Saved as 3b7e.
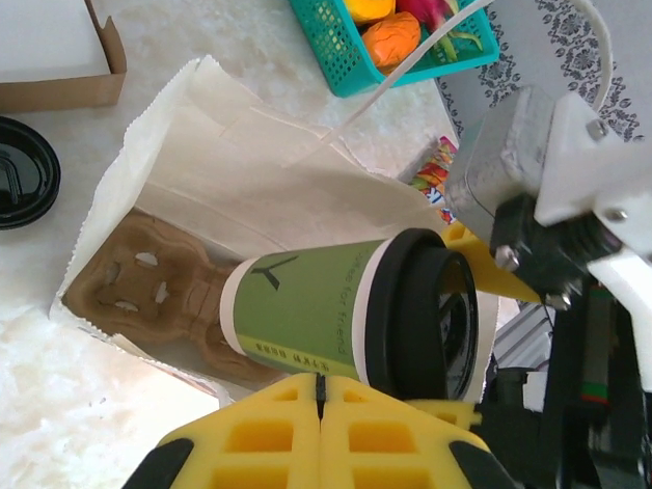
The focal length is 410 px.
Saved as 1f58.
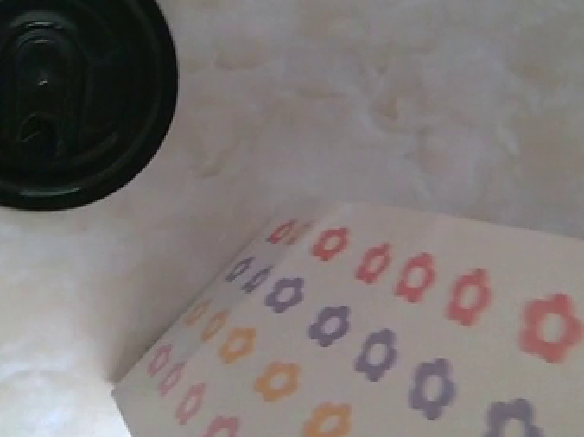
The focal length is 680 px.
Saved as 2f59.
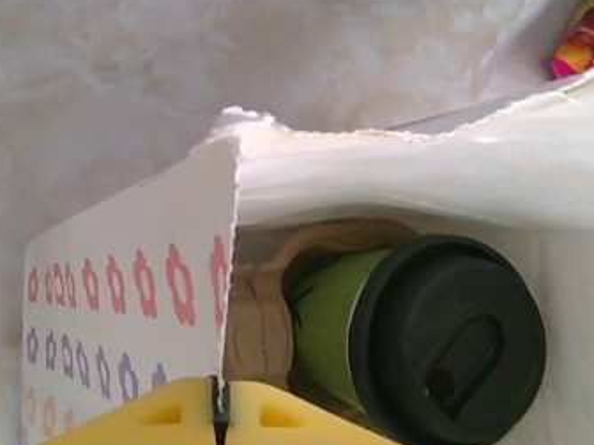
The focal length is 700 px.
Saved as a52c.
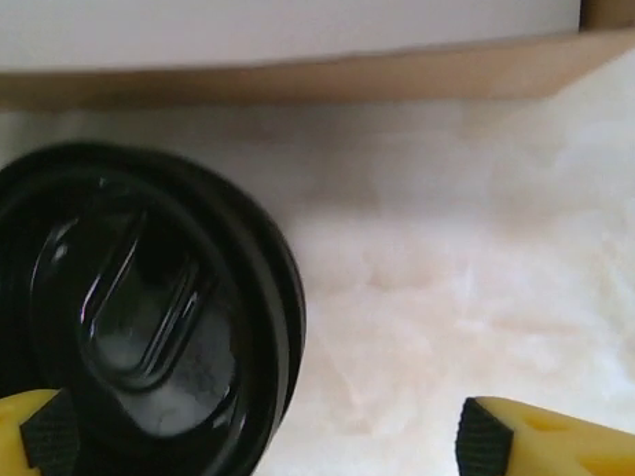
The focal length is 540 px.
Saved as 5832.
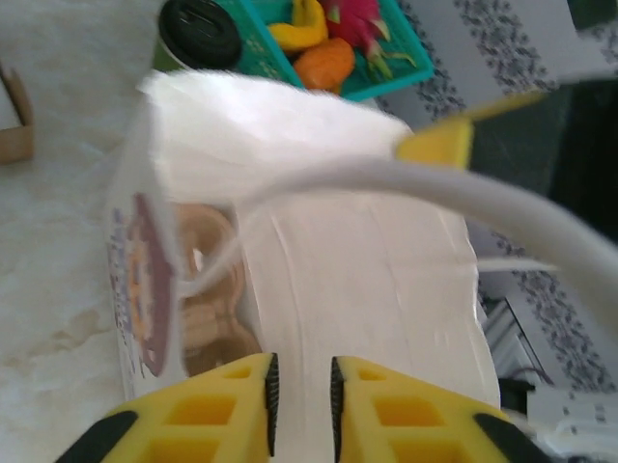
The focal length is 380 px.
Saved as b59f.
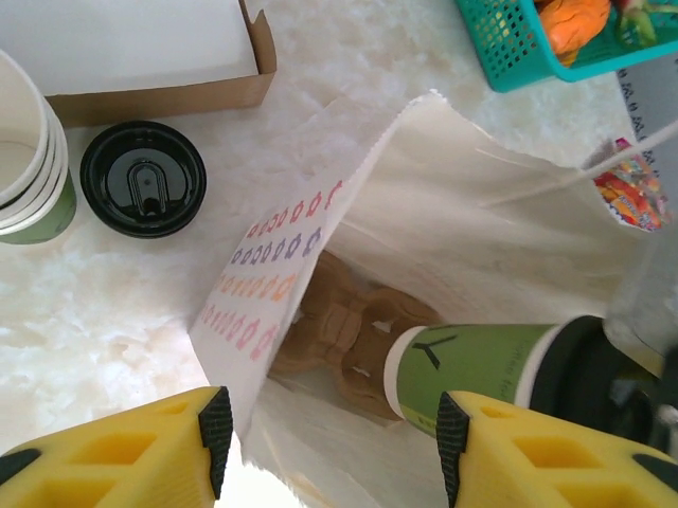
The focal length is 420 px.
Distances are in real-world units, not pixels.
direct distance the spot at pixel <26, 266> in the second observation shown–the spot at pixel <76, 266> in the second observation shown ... 0.7 inches.
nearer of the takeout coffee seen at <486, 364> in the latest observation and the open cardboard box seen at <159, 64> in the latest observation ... The takeout coffee.
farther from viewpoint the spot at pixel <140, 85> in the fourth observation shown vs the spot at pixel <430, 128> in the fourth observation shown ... The spot at pixel <430, 128> in the fourth observation shown.
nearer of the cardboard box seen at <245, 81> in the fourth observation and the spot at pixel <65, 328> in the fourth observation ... The cardboard box seen at <245, 81> in the fourth observation.
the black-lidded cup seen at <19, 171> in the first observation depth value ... 13.3 inches.
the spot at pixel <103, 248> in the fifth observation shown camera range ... 14.6 inches.
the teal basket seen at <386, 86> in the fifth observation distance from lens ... 22.2 inches.
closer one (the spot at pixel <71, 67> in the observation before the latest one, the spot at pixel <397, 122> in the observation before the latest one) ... The spot at pixel <397, 122> in the observation before the latest one.
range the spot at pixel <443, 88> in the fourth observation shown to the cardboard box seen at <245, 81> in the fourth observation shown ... 2.1 inches.
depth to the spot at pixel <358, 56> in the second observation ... 11.7 inches.
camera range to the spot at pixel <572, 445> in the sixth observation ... 2.7 inches.
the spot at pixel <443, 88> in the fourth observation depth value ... 5.5 inches.
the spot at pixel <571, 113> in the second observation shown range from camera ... 13.6 inches.
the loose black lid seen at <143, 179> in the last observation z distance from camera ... 13.1 inches.
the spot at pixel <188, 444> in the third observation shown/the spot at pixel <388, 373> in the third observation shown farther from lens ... The spot at pixel <388, 373> in the third observation shown.
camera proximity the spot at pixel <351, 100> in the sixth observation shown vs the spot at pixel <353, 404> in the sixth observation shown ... The spot at pixel <353, 404> in the sixth observation shown.
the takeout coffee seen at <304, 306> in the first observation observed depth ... 7.2 inches.
